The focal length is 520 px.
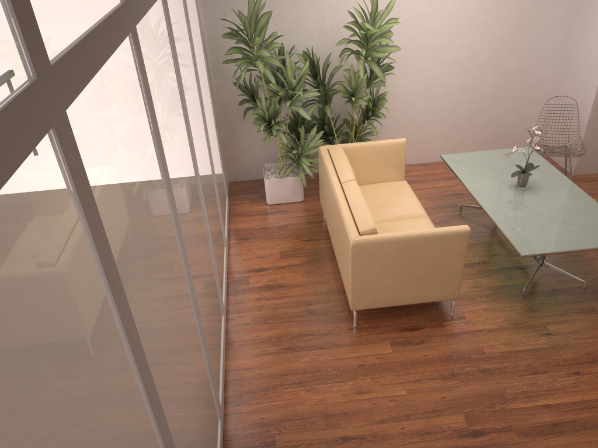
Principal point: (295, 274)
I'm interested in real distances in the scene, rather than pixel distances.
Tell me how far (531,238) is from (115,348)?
11.3 feet

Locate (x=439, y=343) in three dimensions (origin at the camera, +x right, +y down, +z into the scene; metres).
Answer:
(1.08, 0.52, 3.86)

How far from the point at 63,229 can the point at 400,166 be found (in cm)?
442

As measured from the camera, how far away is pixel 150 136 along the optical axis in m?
2.09

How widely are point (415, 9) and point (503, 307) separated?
3.32m

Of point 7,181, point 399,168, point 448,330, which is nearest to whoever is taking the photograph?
point 7,181

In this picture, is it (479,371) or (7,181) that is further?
(479,371)

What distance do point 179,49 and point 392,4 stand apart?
8.04ft

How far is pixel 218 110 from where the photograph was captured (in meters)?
5.82

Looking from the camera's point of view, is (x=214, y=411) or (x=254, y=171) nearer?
(x=214, y=411)

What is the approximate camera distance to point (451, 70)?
5800mm

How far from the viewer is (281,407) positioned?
3.46 metres

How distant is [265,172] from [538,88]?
334 centimetres

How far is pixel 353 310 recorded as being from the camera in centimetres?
397

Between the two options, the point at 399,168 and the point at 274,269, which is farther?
the point at 399,168

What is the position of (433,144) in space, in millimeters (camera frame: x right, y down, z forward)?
(1685, -1579, 6301)

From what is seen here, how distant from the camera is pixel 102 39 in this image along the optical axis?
153 cm

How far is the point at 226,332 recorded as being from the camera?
4.11 meters

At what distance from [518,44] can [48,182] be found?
599 cm

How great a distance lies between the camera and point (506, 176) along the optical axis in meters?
4.78

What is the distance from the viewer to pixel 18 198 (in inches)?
36.6

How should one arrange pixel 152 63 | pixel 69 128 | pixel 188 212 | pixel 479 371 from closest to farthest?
pixel 69 128, pixel 152 63, pixel 188 212, pixel 479 371

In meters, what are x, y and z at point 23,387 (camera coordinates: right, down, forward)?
(-0.46, 0.19, 0.88)
